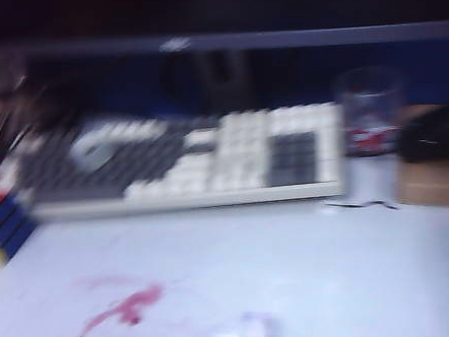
the keyboard located at (122, 167) tip-to-tip length: 0.412 metres.
